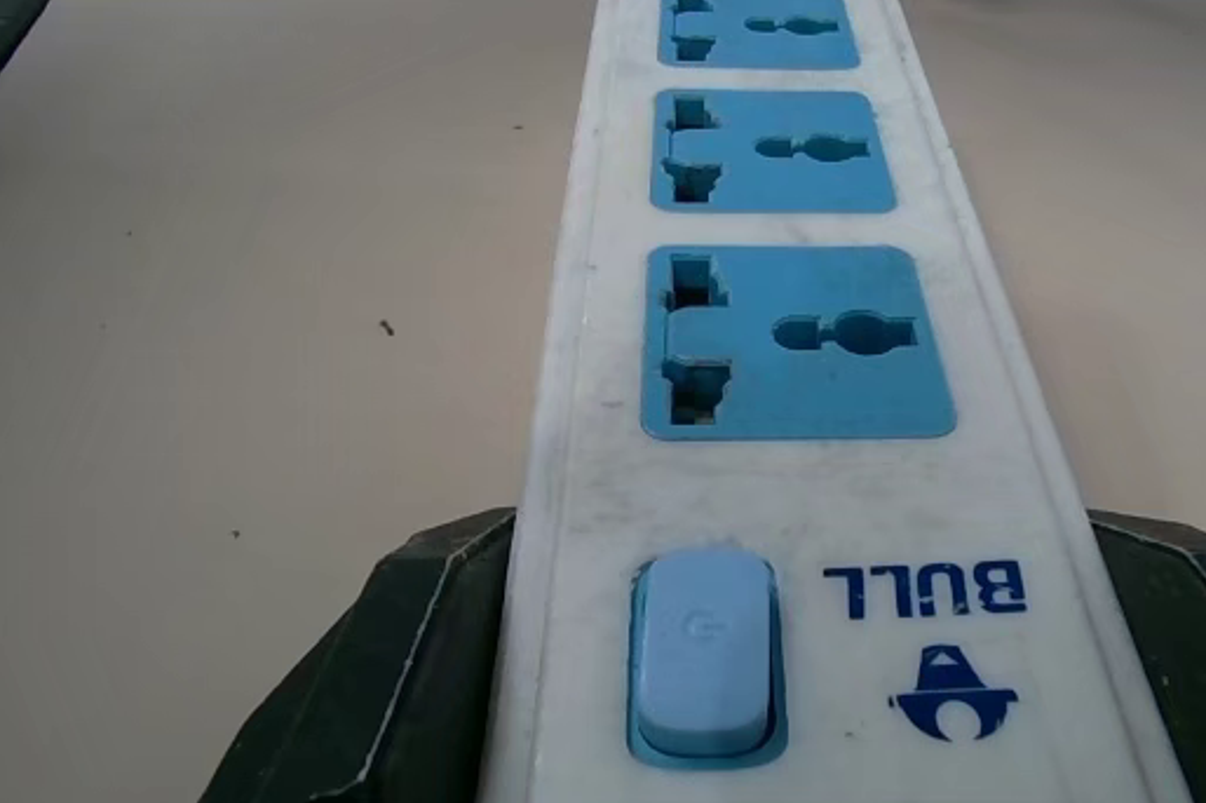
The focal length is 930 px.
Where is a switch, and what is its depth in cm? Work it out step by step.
Pixel: (702, 602)
Endpoints: (705, 550), (705, 757)
Size in the image = 757 - 550 = 207 px
Physical size ≈ 1.6 cm
Depth = focal length · physical size / size in the image = 930 · 1.6 / 207 = 7.2 cm
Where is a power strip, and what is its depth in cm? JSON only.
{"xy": [817, 658], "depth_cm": 7.2}
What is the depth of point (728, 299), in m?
0.100
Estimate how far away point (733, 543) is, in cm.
7.9
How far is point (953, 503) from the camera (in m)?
0.082
